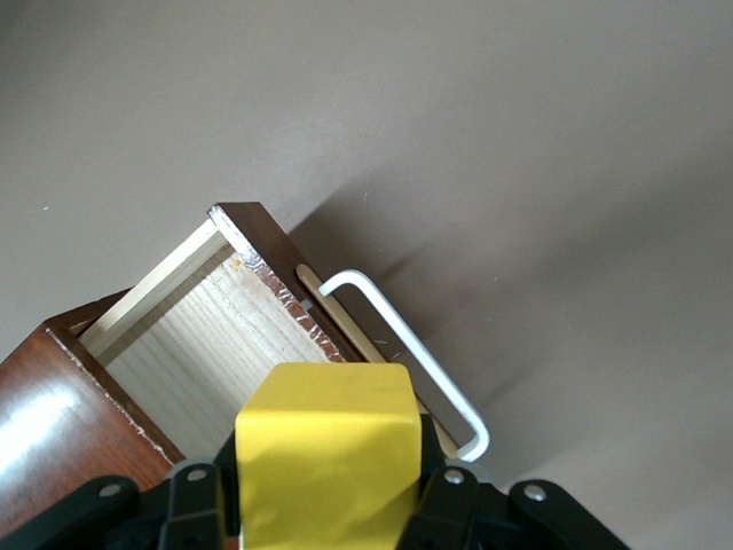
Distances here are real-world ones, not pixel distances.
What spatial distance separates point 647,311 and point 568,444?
160mm

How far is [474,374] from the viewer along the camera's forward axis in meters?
0.462

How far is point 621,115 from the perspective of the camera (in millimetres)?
391

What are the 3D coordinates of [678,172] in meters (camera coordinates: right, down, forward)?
(0.278, -0.094, 0.394)

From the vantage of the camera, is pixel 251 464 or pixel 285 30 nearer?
pixel 251 464

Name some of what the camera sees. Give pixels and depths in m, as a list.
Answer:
- yellow block [326, 460]: 0.118 m
- drawer [219, 345]: 0.357 m

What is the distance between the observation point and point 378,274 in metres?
0.454

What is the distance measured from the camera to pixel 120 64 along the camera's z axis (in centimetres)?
44.4

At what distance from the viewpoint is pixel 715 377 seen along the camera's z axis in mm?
428

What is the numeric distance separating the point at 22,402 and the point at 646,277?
20.31 inches

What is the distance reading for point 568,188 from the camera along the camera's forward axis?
0.411 m

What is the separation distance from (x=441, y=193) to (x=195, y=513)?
0.371 metres

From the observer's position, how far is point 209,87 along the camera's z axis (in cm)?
43.7

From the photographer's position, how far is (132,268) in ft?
1.606

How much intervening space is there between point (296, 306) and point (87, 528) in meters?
0.178

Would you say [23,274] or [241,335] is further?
[23,274]

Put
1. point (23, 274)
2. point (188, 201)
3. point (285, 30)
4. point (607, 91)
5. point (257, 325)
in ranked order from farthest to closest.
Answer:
point (23, 274) > point (188, 201) > point (285, 30) > point (607, 91) > point (257, 325)

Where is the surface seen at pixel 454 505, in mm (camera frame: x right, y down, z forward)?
(20, 53, 103)
